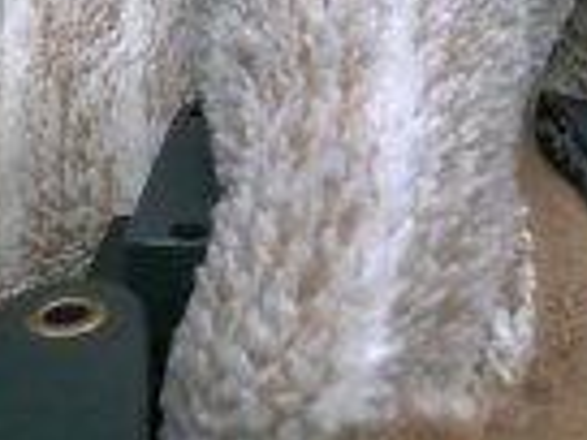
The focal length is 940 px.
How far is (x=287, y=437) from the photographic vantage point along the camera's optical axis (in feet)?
0.22

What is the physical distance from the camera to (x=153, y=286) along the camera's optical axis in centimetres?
7.9

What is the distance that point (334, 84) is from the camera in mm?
75

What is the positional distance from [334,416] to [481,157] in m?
0.02

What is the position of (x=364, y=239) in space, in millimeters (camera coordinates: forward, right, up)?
(72, 5, -1)

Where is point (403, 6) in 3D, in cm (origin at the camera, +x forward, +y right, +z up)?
(7.6, 0.9, 1.8)

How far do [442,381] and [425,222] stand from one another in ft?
0.04

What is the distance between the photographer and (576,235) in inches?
3.36

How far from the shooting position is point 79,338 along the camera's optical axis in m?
0.07

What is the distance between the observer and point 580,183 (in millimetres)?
91

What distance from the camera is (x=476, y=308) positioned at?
75mm

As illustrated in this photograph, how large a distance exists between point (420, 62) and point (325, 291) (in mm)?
20

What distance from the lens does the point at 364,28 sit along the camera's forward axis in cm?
7.6

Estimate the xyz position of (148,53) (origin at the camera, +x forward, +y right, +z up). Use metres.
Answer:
(0.098, -0.015, 0.018)

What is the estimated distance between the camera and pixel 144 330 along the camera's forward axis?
0.236ft
